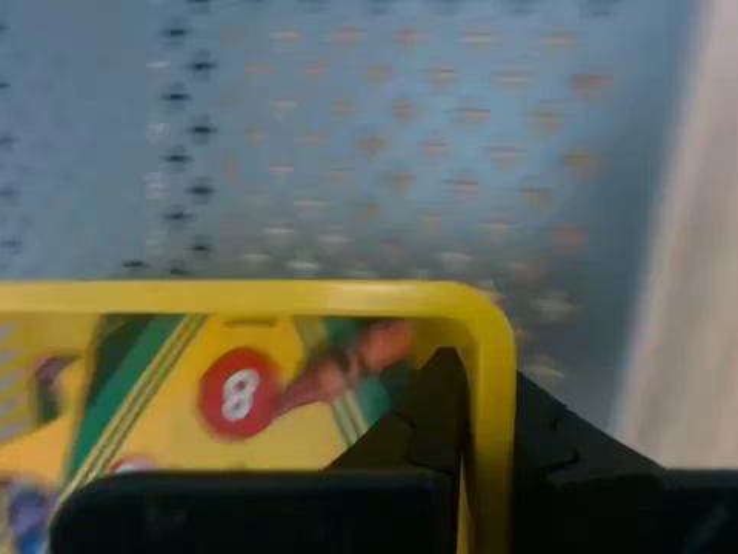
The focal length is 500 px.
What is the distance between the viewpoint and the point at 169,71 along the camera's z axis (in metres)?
0.316

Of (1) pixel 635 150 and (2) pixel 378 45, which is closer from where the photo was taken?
(1) pixel 635 150

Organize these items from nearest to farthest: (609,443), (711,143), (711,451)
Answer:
1. (609,443)
2. (711,143)
3. (711,451)

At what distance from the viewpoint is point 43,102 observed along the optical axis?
1.164ft

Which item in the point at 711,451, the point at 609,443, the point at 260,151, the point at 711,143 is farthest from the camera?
the point at 260,151

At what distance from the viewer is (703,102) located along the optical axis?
215 mm

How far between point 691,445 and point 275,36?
31.8cm

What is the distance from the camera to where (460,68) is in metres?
0.253

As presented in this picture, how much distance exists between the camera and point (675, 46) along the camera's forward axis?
0.706 ft

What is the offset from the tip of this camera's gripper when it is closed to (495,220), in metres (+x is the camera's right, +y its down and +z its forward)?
(0.046, -0.050, 0.153)

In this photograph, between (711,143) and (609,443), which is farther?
(711,143)

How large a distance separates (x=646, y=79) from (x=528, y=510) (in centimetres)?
23.0

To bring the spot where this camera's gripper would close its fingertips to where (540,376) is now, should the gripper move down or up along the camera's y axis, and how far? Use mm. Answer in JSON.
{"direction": "down", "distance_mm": 35}

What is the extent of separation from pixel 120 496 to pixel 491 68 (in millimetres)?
256

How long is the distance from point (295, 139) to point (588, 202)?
6.56 inches

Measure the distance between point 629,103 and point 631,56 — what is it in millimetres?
22

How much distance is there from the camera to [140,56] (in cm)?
32.0

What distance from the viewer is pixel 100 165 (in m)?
0.350

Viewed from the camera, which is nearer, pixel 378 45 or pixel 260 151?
pixel 378 45

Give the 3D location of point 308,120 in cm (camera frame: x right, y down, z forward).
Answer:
(-3.4, -8.9, 29.0)

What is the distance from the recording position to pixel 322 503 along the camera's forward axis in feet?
0.114

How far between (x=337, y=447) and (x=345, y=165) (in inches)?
7.41

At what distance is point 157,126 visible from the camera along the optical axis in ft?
1.072

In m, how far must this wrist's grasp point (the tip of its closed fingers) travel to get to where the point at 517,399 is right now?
0.031

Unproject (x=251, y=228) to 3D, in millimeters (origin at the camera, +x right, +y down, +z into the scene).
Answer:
(-72, -30, 317)

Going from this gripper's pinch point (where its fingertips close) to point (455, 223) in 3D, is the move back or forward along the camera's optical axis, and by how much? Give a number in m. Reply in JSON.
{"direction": "forward", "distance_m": 0.161}

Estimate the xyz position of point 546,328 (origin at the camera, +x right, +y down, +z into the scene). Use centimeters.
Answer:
(9.6, 2.8, 26.1)
